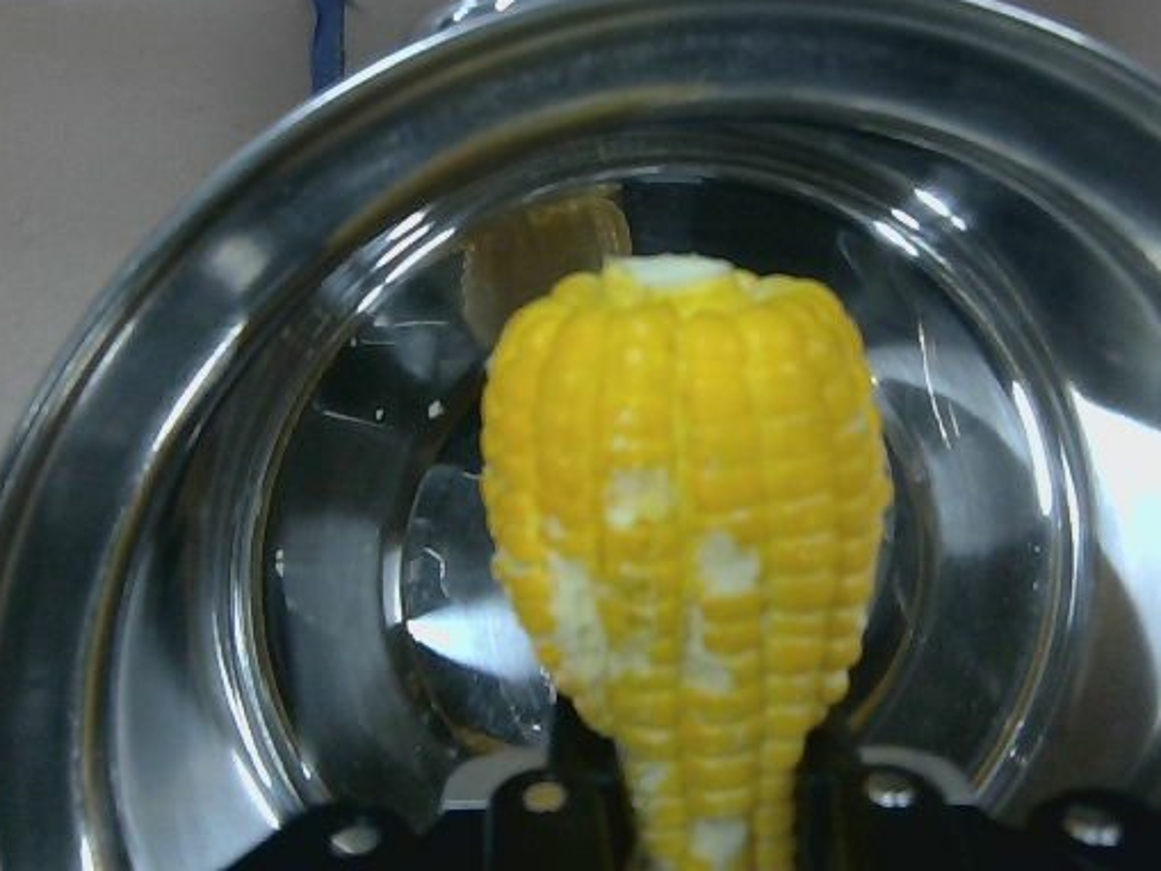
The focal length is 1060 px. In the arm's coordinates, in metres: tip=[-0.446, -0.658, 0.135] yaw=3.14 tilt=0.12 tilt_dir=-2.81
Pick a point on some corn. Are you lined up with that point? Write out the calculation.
Corn: at (683, 482)
Spot straight below the gripper: (683, 707)
Offset right in the image ≈ -0.005 m
Offset up in the image ≈ 0.043 m
Image right, in the arm's axes = (cos(yaw), sin(yaw)) = (cos(3.14), sin(3.14)) = (-1.000, 0.002)
Image up, in the arm's axes = (-sin(yaw), cos(yaw)) = (-0.002, -1.000)
Move = offset right × image right + offset up × image up = -0.005 × (-1.000, 0.002) + 0.043 × (-0.002, -1.000) = (0.005, -0.043) m
Goal = tip + move = (-0.446, -0.658) + (0.005, -0.043) = (-0.441, -0.701) m
Length of the move = √(0.005² + (-0.043)²) = 0.043 m
Lined up (within 0.02 m)? 0.043 ≥ 0.02, so no
